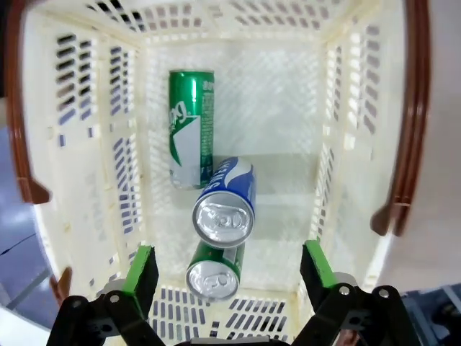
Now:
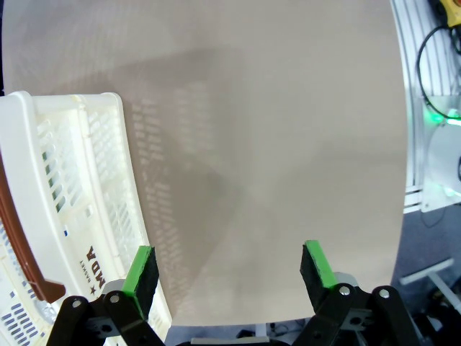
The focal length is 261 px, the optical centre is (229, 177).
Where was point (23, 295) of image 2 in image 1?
[122, 262]
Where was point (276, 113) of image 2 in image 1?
[447, 99]
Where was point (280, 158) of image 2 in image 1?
[444, 136]
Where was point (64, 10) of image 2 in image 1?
out of view
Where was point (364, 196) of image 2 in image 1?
out of view
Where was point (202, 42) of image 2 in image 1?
hidden
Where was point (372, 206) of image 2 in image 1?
out of view
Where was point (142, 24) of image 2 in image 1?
out of view
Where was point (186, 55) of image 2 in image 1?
hidden
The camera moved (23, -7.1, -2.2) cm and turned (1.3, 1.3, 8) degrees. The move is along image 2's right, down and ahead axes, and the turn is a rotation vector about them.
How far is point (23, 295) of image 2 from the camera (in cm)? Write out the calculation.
Match in image 1: (122, 262)
Lens distortion: too large to triangulate
Depth by eye ≈ 31.3 cm
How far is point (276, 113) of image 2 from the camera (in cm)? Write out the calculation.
Match in image 1: (447, 99)
Lens distortion: too large to triangulate
Depth by eye ≈ 29.5 cm
